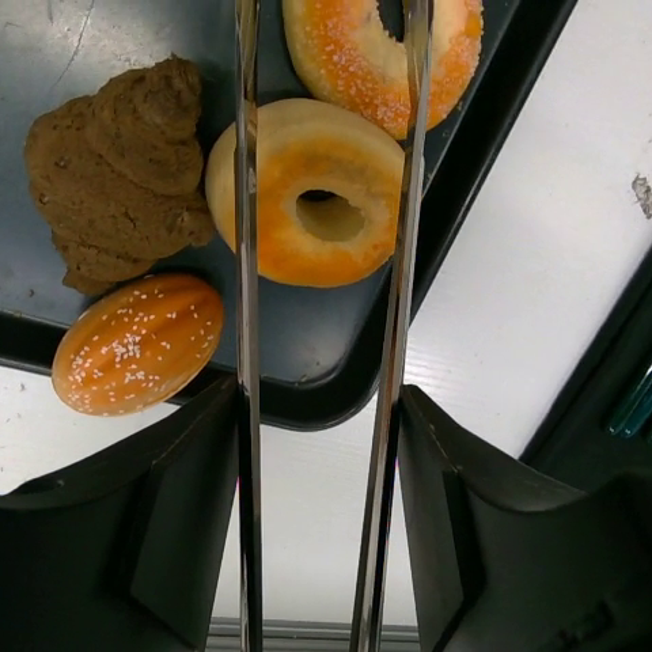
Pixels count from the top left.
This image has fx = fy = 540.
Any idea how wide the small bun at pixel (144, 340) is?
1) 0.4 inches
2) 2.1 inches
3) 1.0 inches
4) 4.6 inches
2
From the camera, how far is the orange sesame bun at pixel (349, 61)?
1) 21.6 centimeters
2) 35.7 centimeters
1
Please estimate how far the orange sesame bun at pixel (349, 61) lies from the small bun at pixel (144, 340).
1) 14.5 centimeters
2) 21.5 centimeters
1
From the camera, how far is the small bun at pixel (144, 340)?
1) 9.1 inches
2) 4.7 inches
1
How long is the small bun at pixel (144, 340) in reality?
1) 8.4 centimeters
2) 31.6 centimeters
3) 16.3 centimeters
1
